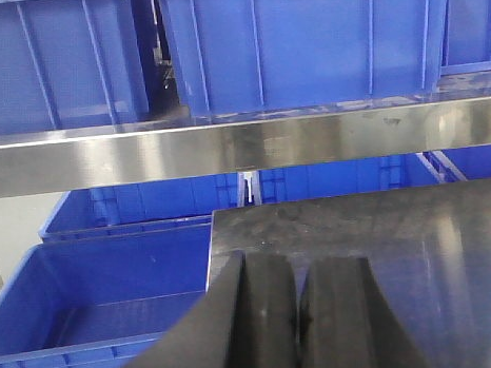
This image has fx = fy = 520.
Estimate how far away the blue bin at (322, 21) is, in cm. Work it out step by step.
Real span ≈ 32.5 cm
Opposite edges: (168, 41), (445, 7)
Span in the image = √((445 − 168)² + (41 − 7)²) = 279 px
Depth = focal length × real span ÷ span in the image = 520 × 32.5 ÷ 279 = 60.6 cm
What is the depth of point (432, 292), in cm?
45.0
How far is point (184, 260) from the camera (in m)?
1.15
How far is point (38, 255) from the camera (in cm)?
109.4
